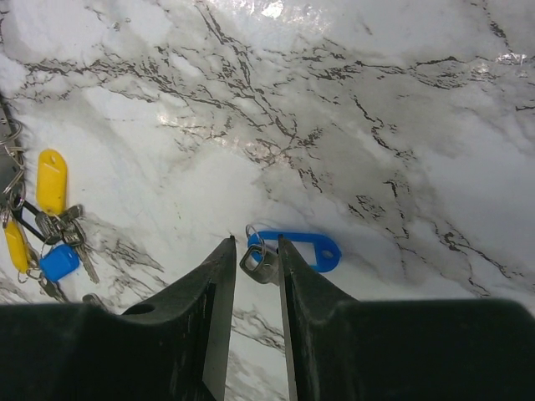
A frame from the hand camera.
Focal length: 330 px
Should someone behind the camera, looking the same way, grab the yellow tag at column 53, row 166 with their right or left hand to avoid reaching across their body?

Left.

Measuring the gap starting at the gripper and ending at the yellow tag at column 53, row 166, which direction would the ruler point, from the camera's view, right or left?

Left.

Taking x to grow rightward, would the offset dx = x_centre - x_object for the blue tag at column 62, row 259 be positive or negative?

Positive.

